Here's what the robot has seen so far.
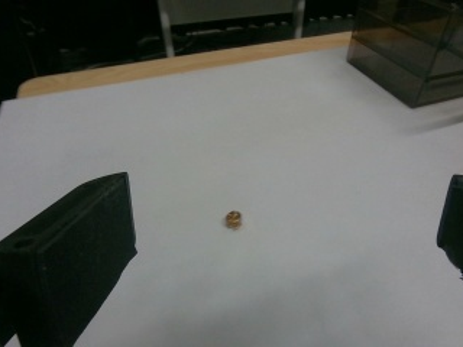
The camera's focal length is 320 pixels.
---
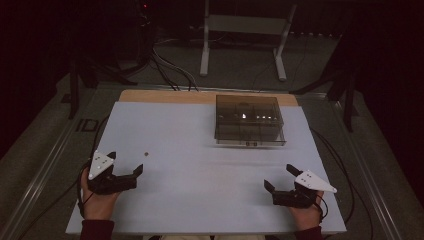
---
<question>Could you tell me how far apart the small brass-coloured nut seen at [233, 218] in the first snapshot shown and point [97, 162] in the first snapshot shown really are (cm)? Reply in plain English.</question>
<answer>Approximately 14.7 cm.</answer>
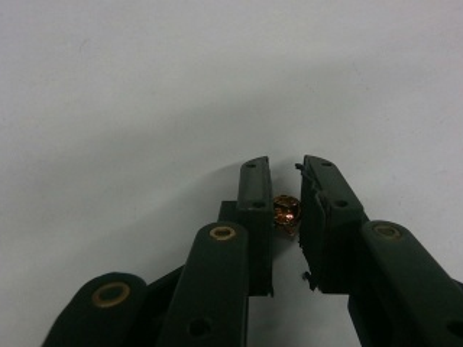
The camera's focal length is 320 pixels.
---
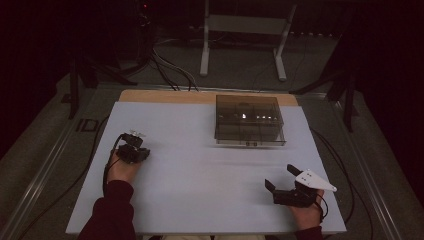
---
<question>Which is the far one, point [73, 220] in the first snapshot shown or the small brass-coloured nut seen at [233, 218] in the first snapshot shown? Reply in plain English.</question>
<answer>The small brass-coloured nut seen at [233, 218] in the first snapshot shown is further away.</answer>
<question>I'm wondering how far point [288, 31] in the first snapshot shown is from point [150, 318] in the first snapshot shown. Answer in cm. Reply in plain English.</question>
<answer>237.9 cm or so.</answer>
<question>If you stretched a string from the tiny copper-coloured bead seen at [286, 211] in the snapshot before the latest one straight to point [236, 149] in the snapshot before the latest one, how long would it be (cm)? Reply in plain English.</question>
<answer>Roughly 3.9 cm.</answer>
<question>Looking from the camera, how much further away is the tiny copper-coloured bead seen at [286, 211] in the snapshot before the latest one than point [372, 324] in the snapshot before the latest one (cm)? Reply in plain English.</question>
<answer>3.0 cm more distance.</answer>
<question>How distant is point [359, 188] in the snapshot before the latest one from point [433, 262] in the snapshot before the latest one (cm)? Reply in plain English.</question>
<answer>I'd say 5.7 cm.</answer>
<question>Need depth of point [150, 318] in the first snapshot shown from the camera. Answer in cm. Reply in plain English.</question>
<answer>Looks like 19.0 cm.</answer>
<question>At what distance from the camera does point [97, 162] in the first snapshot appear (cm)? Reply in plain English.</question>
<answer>29.8 cm.</answer>
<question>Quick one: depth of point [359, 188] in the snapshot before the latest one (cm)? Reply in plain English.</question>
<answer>About 11.5 cm.</answer>
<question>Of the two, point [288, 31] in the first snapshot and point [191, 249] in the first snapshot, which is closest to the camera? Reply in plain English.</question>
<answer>I'd say point [191, 249] in the first snapshot.</answer>
